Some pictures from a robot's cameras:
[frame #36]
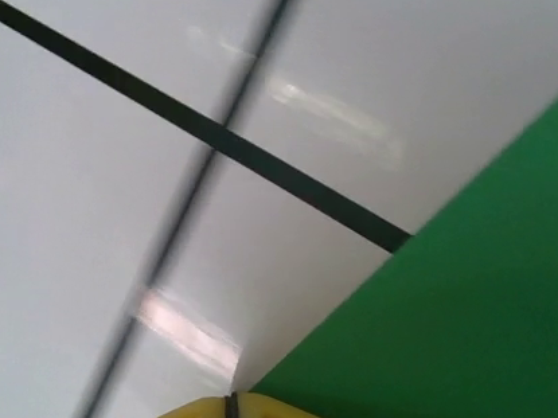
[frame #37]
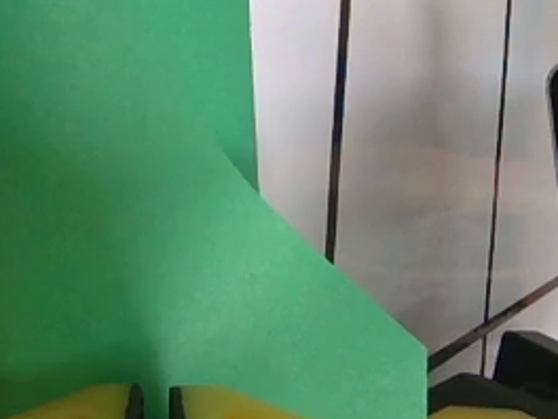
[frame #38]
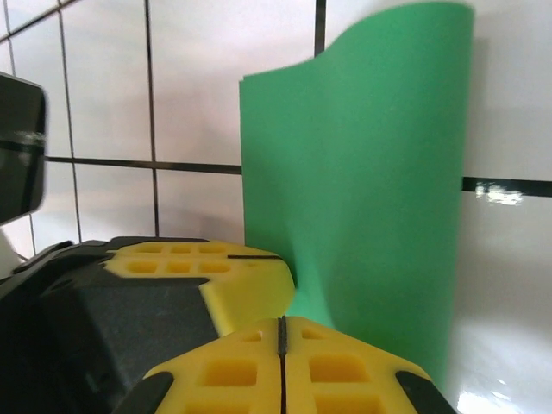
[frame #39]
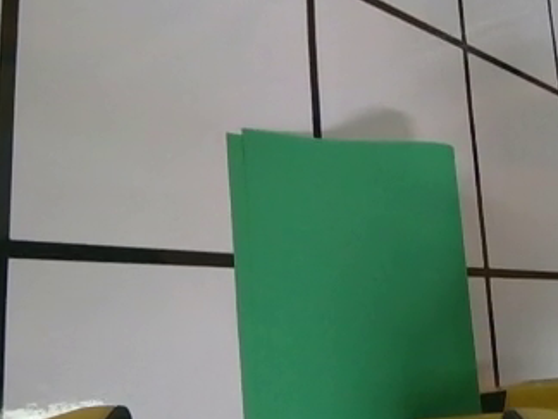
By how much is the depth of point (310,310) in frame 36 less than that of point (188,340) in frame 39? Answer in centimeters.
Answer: 8.5 centimetres.
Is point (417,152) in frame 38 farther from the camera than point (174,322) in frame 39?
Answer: No.
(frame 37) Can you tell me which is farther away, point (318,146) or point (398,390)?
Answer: Point (318,146).
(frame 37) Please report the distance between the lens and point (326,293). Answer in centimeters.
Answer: 10.6 centimetres.
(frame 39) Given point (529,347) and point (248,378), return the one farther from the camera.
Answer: Point (529,347).
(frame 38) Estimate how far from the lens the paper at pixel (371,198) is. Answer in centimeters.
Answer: 10.3 centimetres.
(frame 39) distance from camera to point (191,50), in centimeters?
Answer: 18.8 centimetres.
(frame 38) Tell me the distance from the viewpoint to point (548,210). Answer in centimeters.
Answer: 8.4 centimetres.
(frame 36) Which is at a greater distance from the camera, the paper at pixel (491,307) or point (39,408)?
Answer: Point (39,408).
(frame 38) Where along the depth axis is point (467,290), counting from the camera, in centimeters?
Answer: 9.7 centimetres.
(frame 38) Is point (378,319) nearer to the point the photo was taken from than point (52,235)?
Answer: Yes.
